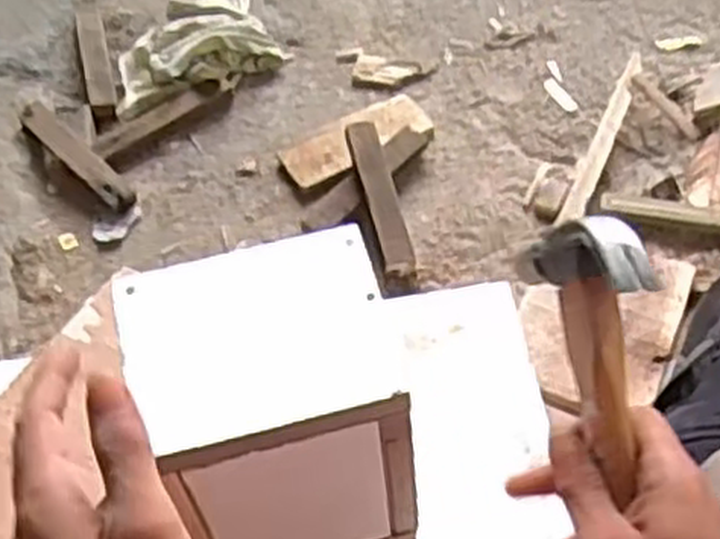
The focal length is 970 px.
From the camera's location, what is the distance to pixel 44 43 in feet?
3.947

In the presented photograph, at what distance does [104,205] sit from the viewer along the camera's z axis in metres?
1.054

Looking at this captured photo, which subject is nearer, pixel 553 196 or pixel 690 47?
pixel 553 196

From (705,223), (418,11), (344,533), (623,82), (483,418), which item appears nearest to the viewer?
(344,533)

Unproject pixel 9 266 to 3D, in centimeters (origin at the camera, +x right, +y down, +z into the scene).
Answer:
(-35.5, -0.3, 99.7)

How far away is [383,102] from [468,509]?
0.656 metres

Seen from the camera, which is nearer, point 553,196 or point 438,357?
point 438,357

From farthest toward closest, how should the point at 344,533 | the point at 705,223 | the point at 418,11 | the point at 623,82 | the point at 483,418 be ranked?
1. the point at 418,11
2. the point at 623,82
3. the point at 705,223
4. the point at 483,418
5. the point at 344,533

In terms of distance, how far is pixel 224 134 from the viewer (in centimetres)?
111.3

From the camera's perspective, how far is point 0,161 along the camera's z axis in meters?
1.076

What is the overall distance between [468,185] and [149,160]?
357mm

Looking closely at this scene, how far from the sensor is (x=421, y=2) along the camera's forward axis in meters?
1.225

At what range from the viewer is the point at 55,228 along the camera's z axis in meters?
1.044

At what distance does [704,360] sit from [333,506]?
16.23 inches

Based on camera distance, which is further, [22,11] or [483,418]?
[22,11]

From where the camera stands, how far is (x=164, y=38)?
1.198 m

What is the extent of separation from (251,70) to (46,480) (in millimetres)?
846

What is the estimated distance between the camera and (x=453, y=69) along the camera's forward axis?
45.25 inches

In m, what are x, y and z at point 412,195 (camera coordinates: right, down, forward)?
(0.056, -0.079, 1.037)

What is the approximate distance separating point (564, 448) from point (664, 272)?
0.533m

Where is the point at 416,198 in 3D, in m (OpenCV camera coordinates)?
(0.061, -0.076, 1.033)

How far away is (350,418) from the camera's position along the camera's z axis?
42.0 centimetres

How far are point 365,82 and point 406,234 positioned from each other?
0.820 feet
